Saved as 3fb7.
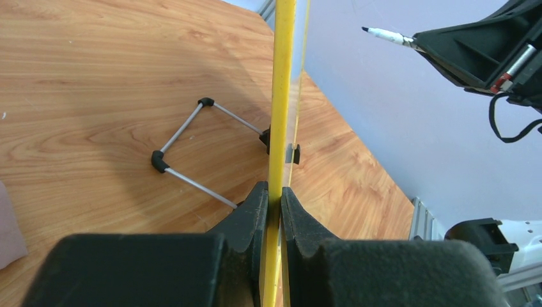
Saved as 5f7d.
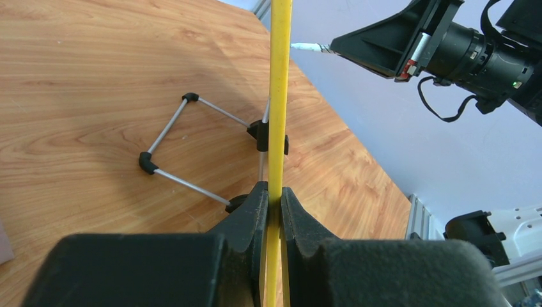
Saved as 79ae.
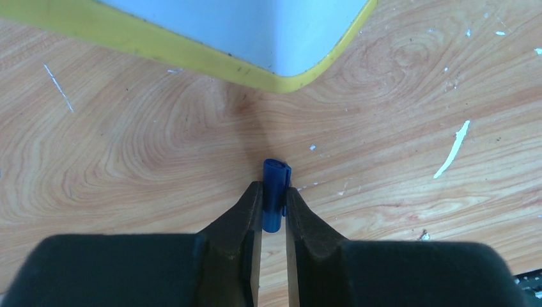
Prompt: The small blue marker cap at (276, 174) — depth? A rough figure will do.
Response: 14 cm.

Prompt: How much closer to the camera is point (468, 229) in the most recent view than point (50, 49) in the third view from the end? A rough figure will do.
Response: 11 cm.

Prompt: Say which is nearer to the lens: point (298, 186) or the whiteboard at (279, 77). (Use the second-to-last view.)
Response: The whiteboard at (279, 77).

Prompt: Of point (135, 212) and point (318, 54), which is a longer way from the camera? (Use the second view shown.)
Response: Point (318, 54).

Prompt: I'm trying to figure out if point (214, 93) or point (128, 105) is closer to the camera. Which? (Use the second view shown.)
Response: Point (128, 105).

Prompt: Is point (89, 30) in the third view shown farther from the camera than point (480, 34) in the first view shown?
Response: No.

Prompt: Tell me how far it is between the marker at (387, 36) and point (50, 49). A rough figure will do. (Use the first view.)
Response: 34 cm.

